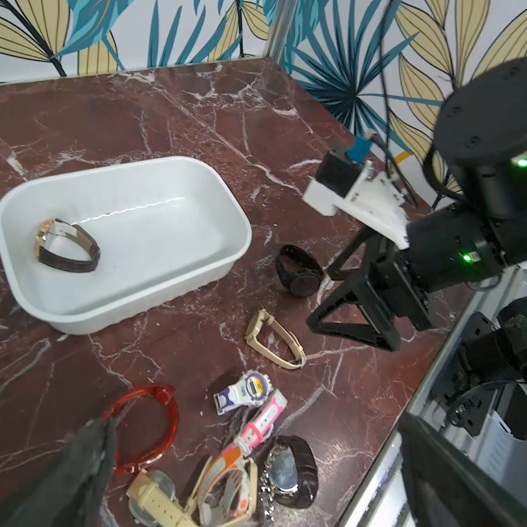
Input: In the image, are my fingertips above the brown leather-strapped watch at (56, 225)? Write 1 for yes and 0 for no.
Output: 0.
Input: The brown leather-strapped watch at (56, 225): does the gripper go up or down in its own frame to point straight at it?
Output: Go down.
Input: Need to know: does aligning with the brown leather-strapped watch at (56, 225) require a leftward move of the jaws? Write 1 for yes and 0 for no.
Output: 1
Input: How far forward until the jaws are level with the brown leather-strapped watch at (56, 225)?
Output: Still 25.9 centimeters.
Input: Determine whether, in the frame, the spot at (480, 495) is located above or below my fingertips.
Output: The spot at (480, 495) appears below the fingertips in the frame.
